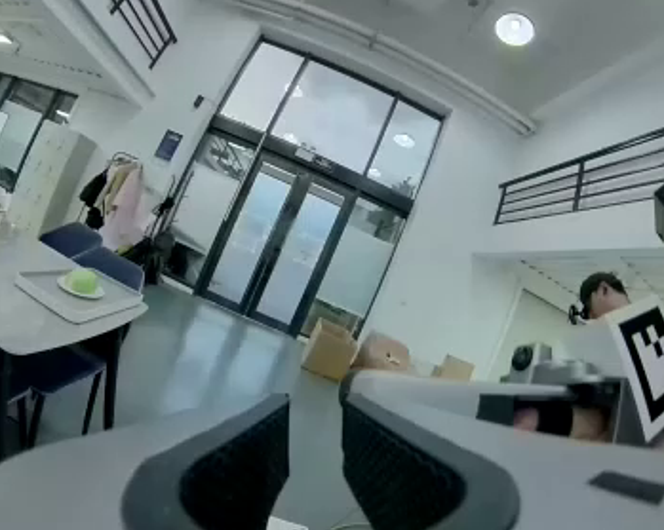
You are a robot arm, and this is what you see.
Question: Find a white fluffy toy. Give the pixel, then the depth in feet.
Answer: I can't spot any white fluffy toy.

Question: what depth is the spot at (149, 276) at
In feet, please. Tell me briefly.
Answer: The z-distance from the camera to the spot at (149, 276) is 11.1 ft.

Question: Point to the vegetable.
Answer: (82, 282)

